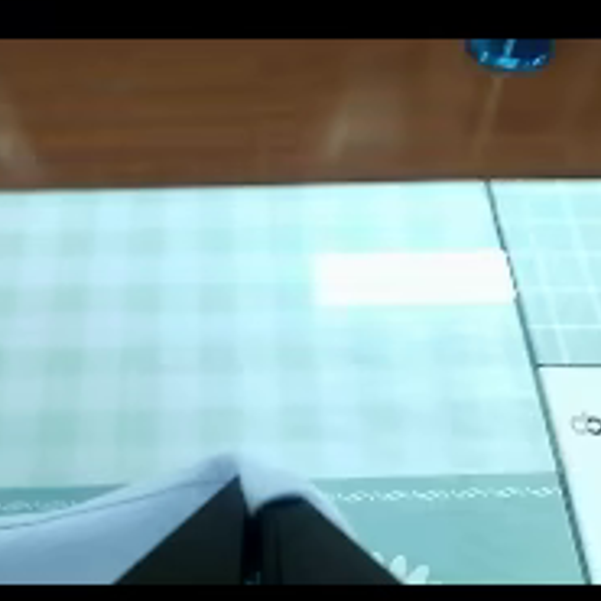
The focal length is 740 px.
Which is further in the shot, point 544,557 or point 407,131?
point 407,131

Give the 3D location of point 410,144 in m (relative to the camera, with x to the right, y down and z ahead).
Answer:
(0.136, -0.192, 0.951)

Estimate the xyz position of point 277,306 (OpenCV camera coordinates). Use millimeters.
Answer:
(-24, 7, 797)

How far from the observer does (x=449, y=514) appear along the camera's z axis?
677 millimetres

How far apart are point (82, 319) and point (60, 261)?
8.5 cm

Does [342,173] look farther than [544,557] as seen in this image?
Yes

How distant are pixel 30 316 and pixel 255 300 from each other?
23.8 centimetres

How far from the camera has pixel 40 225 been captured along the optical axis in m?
0.841

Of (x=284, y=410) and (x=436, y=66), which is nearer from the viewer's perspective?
(x=284, y=410)

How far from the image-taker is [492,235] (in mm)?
874

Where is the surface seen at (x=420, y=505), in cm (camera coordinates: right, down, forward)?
(11.0, 18.8, 68.1)

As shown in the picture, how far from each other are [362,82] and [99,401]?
0.559 m

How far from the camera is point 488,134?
96.9cm

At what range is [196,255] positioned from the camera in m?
0.832

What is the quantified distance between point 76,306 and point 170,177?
0.209 meters

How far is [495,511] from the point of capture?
68.2cm

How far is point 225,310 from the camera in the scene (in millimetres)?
791

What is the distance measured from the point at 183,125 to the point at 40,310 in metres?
0.315

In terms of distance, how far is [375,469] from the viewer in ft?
2.289

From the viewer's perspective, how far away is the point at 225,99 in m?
0.978

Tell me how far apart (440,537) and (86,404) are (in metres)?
0.358
